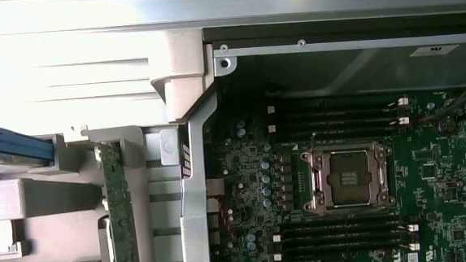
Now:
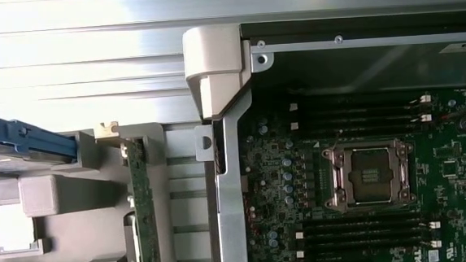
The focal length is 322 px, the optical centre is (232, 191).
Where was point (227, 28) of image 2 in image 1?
[189, 32]
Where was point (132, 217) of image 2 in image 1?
[106, 220]
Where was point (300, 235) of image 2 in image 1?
[277, 238]
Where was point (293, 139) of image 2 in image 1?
[272, 142]
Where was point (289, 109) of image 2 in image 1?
[267, 112]
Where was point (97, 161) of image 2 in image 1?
[78, 164]
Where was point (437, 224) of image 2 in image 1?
[416, 227]
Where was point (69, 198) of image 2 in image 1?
[40, 202]
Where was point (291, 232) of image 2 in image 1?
[269, 235]
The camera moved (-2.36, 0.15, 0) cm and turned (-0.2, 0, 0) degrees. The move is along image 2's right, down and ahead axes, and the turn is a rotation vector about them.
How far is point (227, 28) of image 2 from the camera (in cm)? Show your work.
In image 1: (189, 32)
Lens distortion: small
With the camera's turn undone = (189, 32) rotated by (0.2, 0, 0) degrees = (189, 31)
Parallax in x = 189 - 227 = -38 px
Pixels from centre = 189 - 232 = -43 px
Depth = (focal length · move right - pixels from centre · move ahead) / parallax = (322 · (-2.36) - (-43) · 0) / (-38) = (-759.92 - 0) / (-38) = -759.92 / (-38) = 20.0 cm
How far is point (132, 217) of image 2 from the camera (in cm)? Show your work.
In image 1: (106, 220)
Lens distortion: small
With the camera's turn undone = (106, 220) rotated by (0.2, 0, 0) degrees = (106, 219)
Parallax in x = 106 - 132 = -26 px
Pixels from centre = 106 - 232 = -126 px
Depth = (focal length · move right - pixels from centre · move ahead) / parallax = (322 · (-2.36) - (-126) · 0) / (-26) = (-759.92 - 0) / (-26) = -759.92 / (-26) = 29.2 cm
